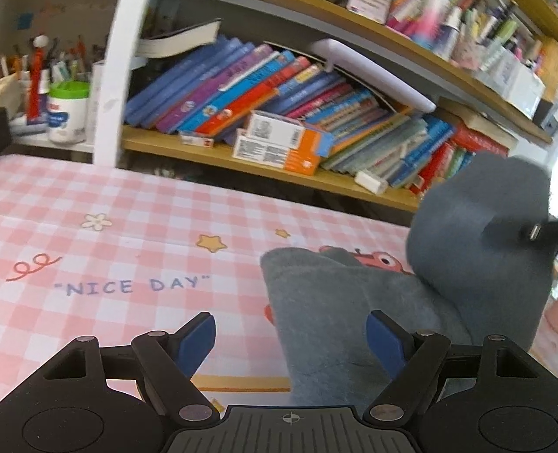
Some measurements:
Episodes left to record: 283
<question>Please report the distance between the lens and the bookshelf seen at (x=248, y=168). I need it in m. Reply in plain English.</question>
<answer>From the lens, the bookshelf seen at (x=248, y=168) is about 0.521 m away.</answer>
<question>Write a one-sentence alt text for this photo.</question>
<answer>Black gripper fingers reach over a pink checked surface toward a bunched grey cloth, with a shelf of colourful books behind.</answer>
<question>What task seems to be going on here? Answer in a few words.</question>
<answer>Handling a grey cloth, perhaps folding it</answer>
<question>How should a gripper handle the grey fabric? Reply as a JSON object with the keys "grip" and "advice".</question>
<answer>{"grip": "pinch a raised fold", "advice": "Close gently on the fabric and lift slowly so it doesn't slip or snag."}</answer>
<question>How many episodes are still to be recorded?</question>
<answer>283 episodes</answer>
